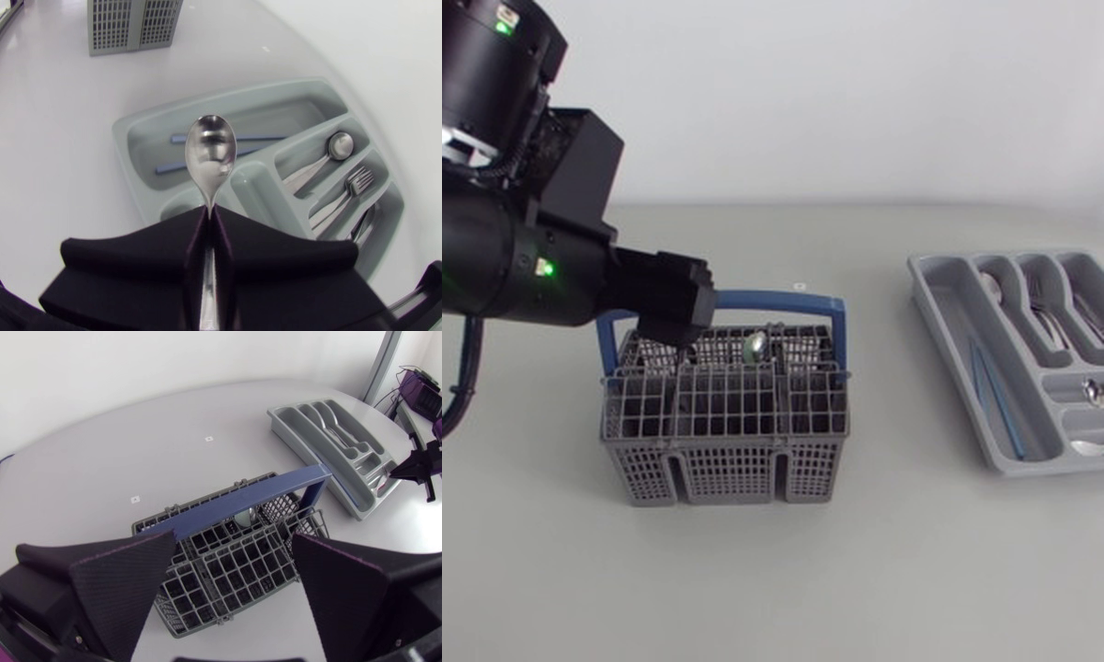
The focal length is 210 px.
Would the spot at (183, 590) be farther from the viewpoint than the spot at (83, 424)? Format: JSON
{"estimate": false}
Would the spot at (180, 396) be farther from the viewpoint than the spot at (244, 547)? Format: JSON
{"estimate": true}
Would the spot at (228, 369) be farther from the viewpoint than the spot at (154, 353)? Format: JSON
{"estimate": true}
